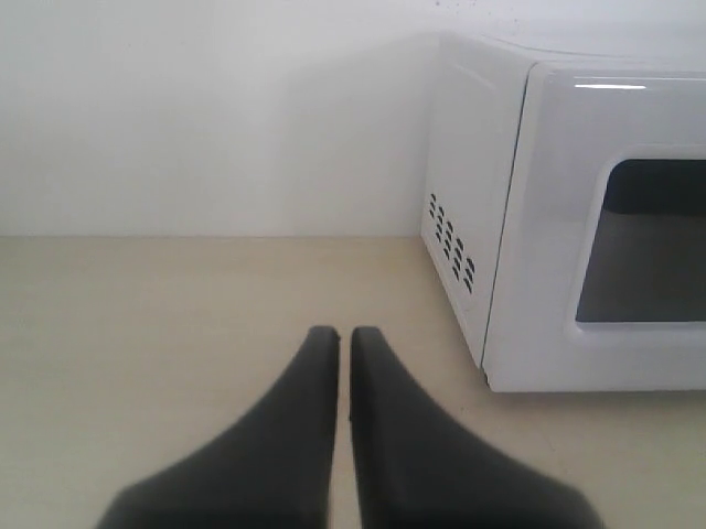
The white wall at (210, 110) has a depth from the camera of 24.2 inches.
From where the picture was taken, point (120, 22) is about 22.6 inches away.
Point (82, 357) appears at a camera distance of 18.4 inches.
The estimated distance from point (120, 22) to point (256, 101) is 6.2 inches.
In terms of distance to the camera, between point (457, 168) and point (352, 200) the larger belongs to point (352, 200).
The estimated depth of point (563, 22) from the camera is 23.5 inches.
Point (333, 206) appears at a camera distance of 26.4 inches.
